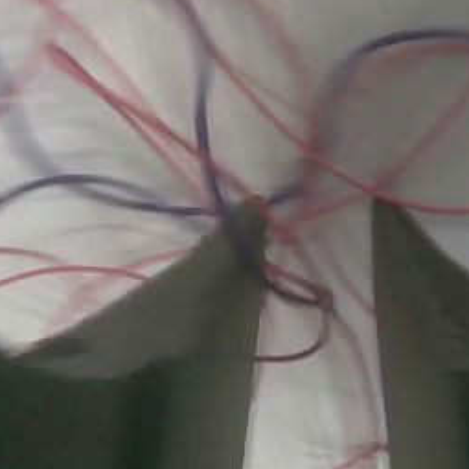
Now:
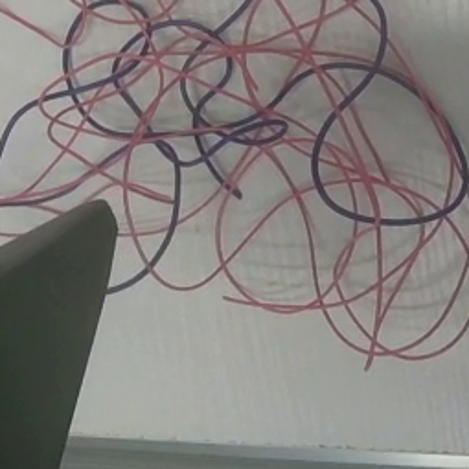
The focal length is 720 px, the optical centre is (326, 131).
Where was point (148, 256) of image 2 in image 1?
hidden
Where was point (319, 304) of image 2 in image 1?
hidden
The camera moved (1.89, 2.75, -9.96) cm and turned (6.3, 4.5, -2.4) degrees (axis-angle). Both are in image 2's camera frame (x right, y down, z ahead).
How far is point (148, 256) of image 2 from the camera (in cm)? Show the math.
Same point in image 1: hidden, so can't triangulate
Depth ≈ 27.3 cm
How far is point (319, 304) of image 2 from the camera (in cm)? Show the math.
Same point in image 1: hidden, so can't triangulate
Depth ≈ 25.6 cm
